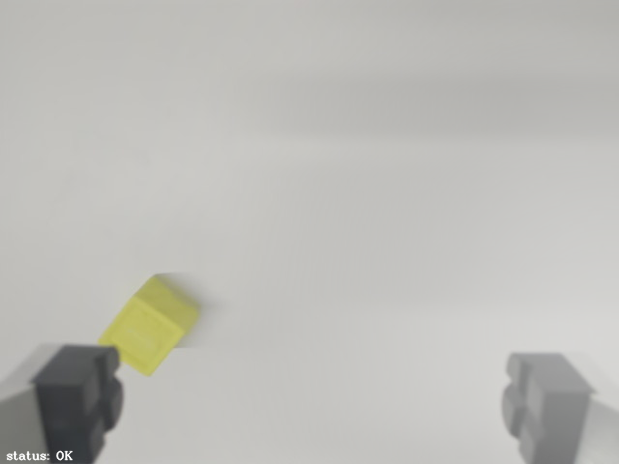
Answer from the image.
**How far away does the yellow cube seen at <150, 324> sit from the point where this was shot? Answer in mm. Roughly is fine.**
416 mm or so.

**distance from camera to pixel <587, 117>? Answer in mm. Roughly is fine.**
430 mm, roughly.

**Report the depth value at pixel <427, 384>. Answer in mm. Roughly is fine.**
That's 486 mm.

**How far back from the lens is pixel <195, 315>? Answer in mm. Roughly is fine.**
459 mm, roughly.

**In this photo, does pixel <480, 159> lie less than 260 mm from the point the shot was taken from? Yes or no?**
no

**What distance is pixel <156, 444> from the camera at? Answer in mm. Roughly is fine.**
About 500 mm from the camera.

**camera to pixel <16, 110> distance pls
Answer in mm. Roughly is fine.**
Maybe 428 mm.

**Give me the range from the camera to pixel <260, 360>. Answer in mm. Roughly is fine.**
It's 480 mm away.

